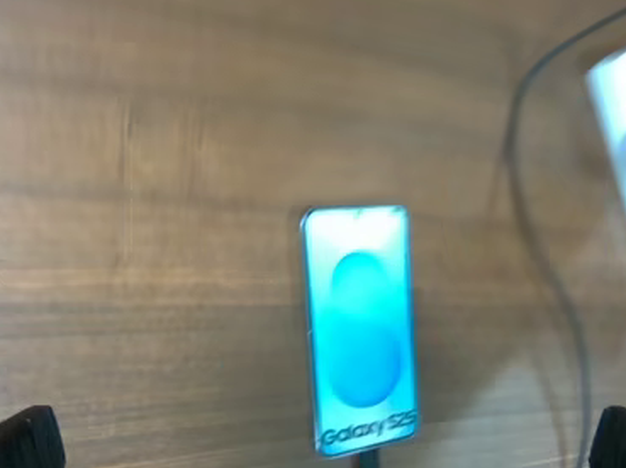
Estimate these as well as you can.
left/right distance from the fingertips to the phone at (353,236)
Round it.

Around 1 cm to the right.

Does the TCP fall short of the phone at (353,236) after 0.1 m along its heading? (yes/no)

Yes

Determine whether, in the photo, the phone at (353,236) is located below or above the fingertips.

In the photo, the phone at (353,236) is above the fingertips.

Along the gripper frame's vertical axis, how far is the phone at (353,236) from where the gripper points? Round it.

Go 7 cm down.

